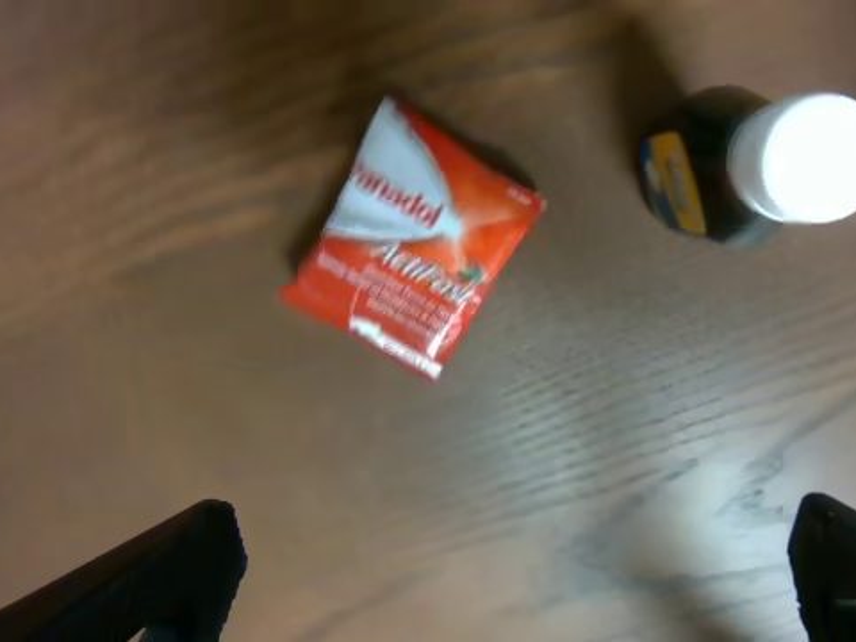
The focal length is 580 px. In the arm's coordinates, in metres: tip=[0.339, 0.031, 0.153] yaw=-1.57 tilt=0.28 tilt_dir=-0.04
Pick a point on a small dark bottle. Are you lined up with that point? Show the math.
Small dark bottle: at (757, 163)
Where the gripper would land: (495, 332)
Error right in the image ≈ 0.063 m
Error up in the image ≈ 0.064 m
Image right, in the arm's axes = (cos(yaw), sin(yaw)) = (cos(-1.57), sin(-1.57)) = (0.001, -1.000)
Image up, in the arm's axes = (-sin(yaw), cos(yaw)) = (1.000, 0.001)
Move = error right * image right + error up * image up = 0.063 * (0.001, -1.000) + 0.064 * (1.000, 0.001) = (0.064, -0.063) m
New position = tip + move = (0.339, 0.031) + (0.064, -0.063) = (0.403, -0.032) m
Distance to move = sqrt(0.064^2 + (-0.063)^2) = 0.090 m
Lined up (within 0.02 m)? 0.090 >= 0.02, so no
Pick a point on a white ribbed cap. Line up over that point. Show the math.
White ribbed cap: at (808, 159)
Where the gripper would land: (495, 332)
Error right in the image ≈ 0.074 m
Error up in the image ≈ 0.065 m
Image right, in the arm's axes = (cos(yaw), sin(yaw)) = (cos(-1.57), sin(-1.57)) = (0.001, -1.000)
Image up, in the arm's axes = (-sin(yaw), cos(yaw)) = (1.000, 0.001)
Move = error right * image right + error up * image up = 0.074 * (0.001, -1.000) + 0.065 * (1.000, 0.001) = (0.065, -0.074) m
New position = tip + move = (0.339, 0.031) + (0.065, -0.074) = (0.404, -0.043) m
Distance to move = sqrt(0.065^2 + (-0.074)^2) = 0.098 m
Lined up before the move (within 0.02 m)? 0.098 >= 0.02, so no
